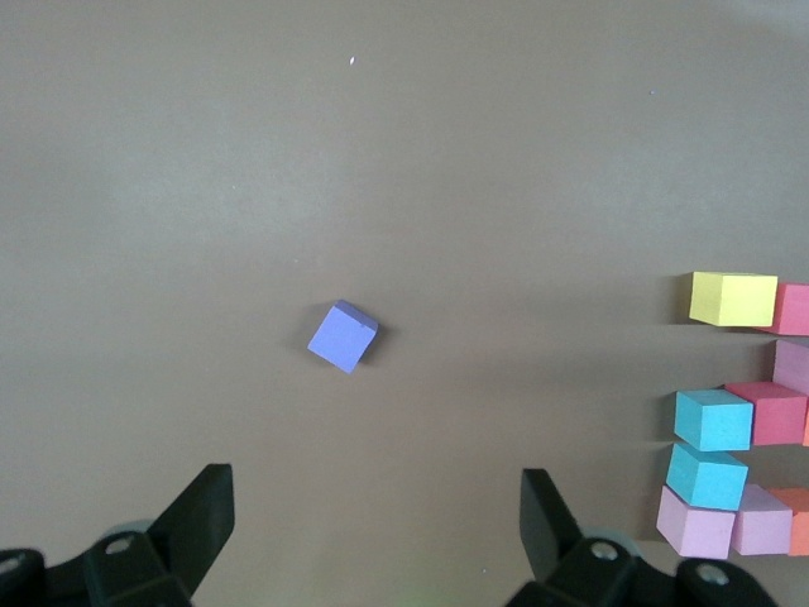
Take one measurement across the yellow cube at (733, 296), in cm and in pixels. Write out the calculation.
True size ≈ 5.9 cm
Edge pixels: (732, 325), (734, 273)
Apparent size = √((734 − 732)² + (325 − 273)²) = 52 px
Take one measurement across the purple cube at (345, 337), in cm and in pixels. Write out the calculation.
True size ≈ 5.7 cm
Edge pixels: (323, 323), (365, 349)
Apparent size = √((365 − 323)² + (349 − 323)²) = 49 px
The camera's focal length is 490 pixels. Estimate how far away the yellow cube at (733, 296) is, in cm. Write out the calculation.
Distance = focal length × true size ÷ apparent size = 490 × 5.9 ÷ 52 = 55.6 cm
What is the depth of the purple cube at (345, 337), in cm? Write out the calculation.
Distance = focal length × true size ÷ apparent size = 490 × 5.7 ÷ 49 = 57.0 cm
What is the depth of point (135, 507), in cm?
66.0
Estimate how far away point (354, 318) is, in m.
0.569
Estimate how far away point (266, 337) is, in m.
0.626
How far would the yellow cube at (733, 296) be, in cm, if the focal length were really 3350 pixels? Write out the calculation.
Distance = focal length × true size ÷ apparent size = 3350 × 5.9 ÷ 52 = 380.1 cm
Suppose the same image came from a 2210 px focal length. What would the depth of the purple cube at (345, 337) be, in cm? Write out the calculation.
Distance = focal length × true size ÷ apparent size = 2210 × 5.7 ÷ 49 = 257.1 cm
